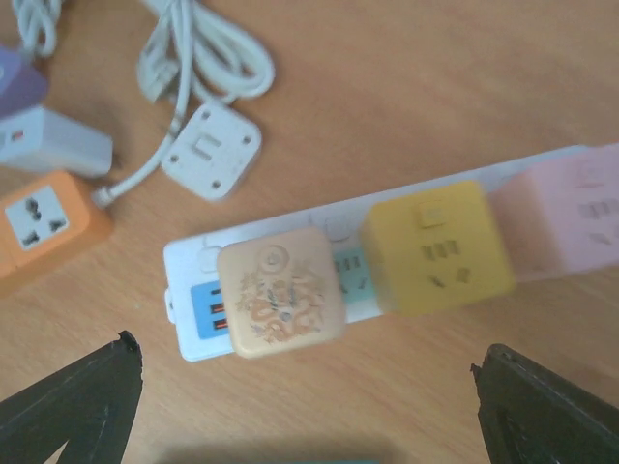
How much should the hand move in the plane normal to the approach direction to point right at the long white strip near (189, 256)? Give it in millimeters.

Left: 78 millimeters; down: 51 millimeters

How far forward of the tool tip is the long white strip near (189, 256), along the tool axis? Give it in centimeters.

14.1 centimeters

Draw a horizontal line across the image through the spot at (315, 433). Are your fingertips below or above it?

Above

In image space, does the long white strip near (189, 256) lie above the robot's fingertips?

Yes

